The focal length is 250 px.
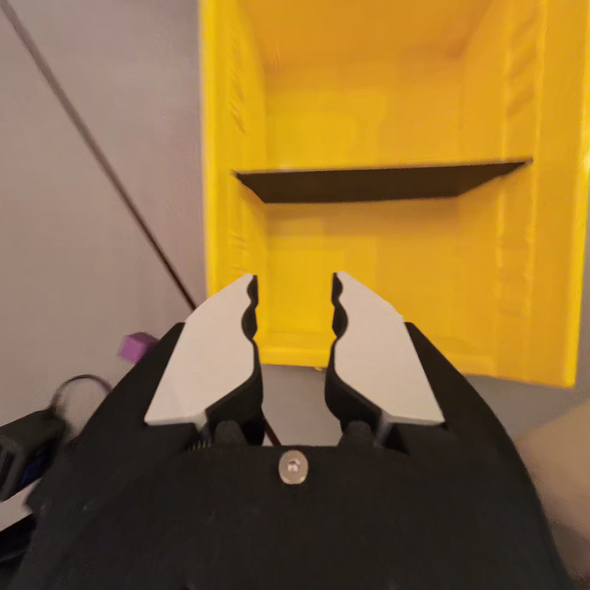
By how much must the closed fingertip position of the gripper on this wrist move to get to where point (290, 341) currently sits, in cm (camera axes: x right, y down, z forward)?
(-0.4, 5.3, 8.4)

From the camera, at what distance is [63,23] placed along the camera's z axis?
10.65 inches

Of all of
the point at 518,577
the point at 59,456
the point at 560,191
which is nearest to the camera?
the point at 518,577

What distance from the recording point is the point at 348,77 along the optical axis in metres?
0.237

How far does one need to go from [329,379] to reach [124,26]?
410 millimetres

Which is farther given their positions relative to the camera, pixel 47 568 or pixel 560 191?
pixel 560 191

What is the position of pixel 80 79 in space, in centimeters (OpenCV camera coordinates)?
(-23.7, -23.8, 27.3)

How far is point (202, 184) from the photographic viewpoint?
10.44 inches

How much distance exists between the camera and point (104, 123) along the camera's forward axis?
273 mm

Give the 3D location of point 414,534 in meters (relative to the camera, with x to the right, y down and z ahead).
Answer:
(0.020, 0.039, 0.041)

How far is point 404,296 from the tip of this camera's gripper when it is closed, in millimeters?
145

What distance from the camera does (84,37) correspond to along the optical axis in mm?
269

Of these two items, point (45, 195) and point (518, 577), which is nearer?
point (518, 577)

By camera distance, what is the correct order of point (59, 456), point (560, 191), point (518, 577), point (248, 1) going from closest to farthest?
1. point (518, 577)
2. point (560, 191)
3. point (248, 1)
4. point (59, 456)

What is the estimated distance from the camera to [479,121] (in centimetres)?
20.6

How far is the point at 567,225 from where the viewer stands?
0.471ft

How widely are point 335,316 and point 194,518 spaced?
7.9cm

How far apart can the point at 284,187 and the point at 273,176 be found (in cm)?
2.4

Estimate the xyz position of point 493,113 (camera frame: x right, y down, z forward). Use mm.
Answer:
(155, -141, 192)

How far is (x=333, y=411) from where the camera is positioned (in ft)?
0.252

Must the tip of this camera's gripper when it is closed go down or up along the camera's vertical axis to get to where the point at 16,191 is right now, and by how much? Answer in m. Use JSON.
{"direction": "up", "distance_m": 0.114}

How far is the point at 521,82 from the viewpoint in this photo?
0.551ft

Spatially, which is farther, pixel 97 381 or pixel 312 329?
pixel 97 381

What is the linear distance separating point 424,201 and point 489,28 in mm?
129

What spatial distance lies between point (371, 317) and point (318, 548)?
0.068 meters

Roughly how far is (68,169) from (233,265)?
27.3 centimetres

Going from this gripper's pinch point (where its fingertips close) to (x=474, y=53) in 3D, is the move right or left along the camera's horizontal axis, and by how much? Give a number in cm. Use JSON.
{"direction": "right", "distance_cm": 15.1}
